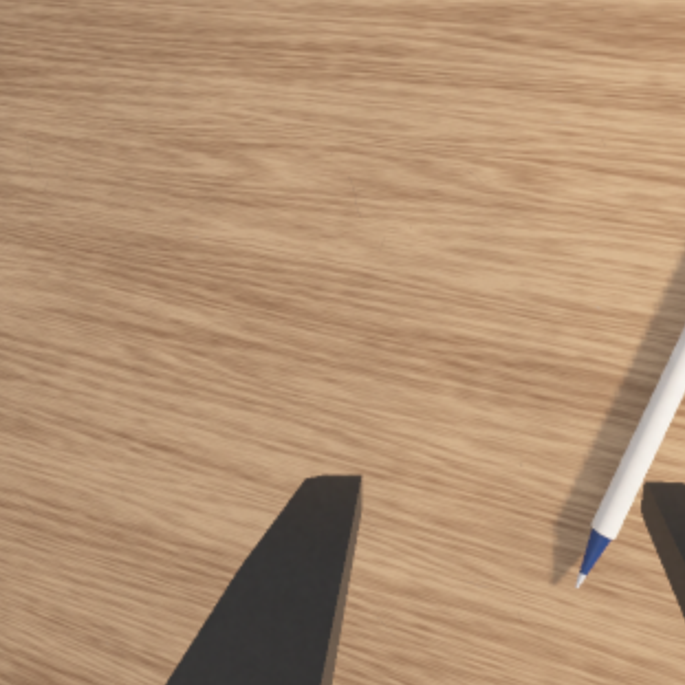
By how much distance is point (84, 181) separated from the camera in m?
0.34

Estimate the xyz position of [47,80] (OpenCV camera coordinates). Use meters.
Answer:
(-0.145, -0.133, 0.356)

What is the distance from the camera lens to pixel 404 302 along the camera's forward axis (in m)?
0.28

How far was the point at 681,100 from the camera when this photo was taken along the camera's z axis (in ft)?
0.75

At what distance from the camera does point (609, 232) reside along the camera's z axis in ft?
0.79

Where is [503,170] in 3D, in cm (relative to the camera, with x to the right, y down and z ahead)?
(6.5, -6.9, 25.8)

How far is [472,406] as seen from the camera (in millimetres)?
263

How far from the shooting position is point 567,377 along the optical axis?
248mm

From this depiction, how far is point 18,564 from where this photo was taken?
1.156 feet

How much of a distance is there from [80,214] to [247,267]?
9.6 centimetres

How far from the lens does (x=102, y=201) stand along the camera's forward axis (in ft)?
1.11

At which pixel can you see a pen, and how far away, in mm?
(672, 382), 223 mm
